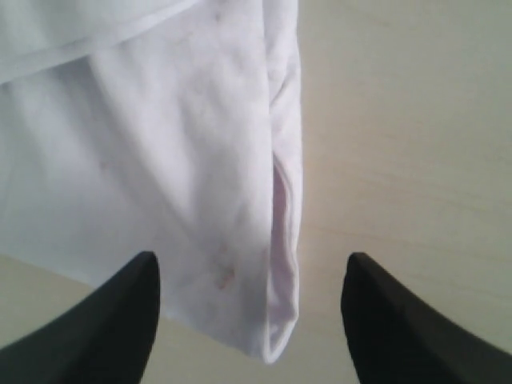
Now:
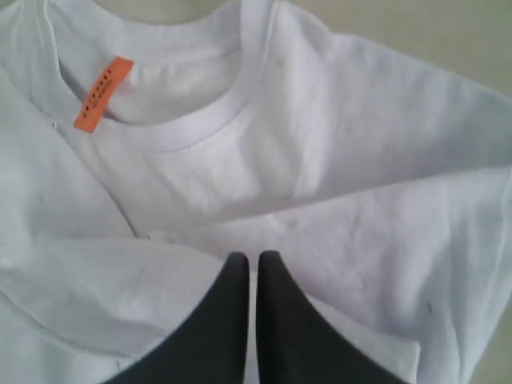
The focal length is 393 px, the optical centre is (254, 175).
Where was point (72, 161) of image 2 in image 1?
out of view
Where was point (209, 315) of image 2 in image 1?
on the gripper
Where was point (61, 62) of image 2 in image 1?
out of view
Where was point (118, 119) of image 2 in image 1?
out of view
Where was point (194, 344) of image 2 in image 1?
on the gripper
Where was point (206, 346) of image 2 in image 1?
on the gripper
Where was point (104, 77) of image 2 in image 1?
out of view
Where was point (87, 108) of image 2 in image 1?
out of view
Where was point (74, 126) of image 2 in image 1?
out of view
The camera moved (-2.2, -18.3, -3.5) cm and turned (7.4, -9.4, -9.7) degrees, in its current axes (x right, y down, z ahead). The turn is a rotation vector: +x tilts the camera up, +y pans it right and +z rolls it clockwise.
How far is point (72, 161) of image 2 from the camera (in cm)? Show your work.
Same point in image 1: out of view, so can't triangulate
Depth by eye ≈ 26.6 cm
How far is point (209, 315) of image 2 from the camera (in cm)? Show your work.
Same point in image 1: it moves with the camera, so can't triangulate
Depth by eye ≈ 8.0 cm
